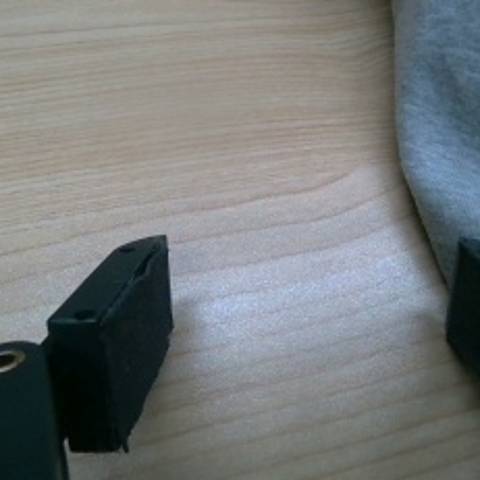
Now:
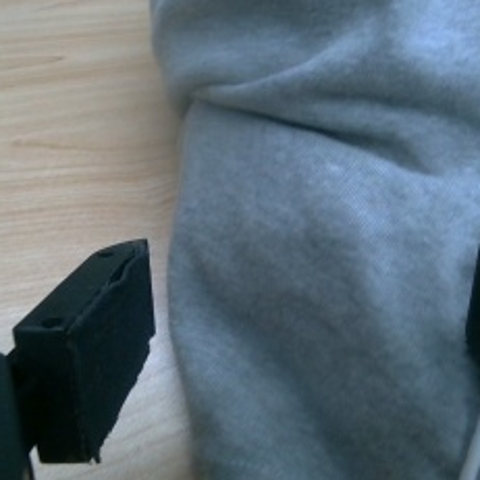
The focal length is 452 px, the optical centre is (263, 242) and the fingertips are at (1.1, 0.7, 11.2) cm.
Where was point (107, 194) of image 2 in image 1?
[295, 45]
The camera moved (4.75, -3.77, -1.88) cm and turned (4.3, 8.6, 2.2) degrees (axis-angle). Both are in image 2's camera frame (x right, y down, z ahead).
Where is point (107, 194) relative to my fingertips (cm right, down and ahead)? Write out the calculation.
In image 1: (295, 45)
Lens distortion: small
Without the rotation = (295, 45) rotated by (-4.3, -8.6, -2.2) degrees = (220, 84)
Disparity in x = 220 - 107 = 113 px
Pixels from centre = 220 - 263 = -43 px
Depth = (focal length * move right - pixels from centre * move ahead) / disparity = (452 * 4.75 - (-43) * (-1.88)) / 113 = (2147 - 80.84) / 113 = 2066.16 / 113 = 18.3 cm
Right of the camera = (x - centre x) * depth / focal length = (107 - 263) * 18.3 / 452 = -6.3 cm
Down from the camera = (y - centre y) * depth / focal length = (194 - 242) * 18.3 / 452 = -1.9 cm
From the fingertips = (right, down, depth) - fingertips = (-6.3, -1.9, 18.3) - (1.1, 0.7, 11.2) = (-7.4, -2.6, 7.1) cm
Would the fingertips close on that exact spot? no
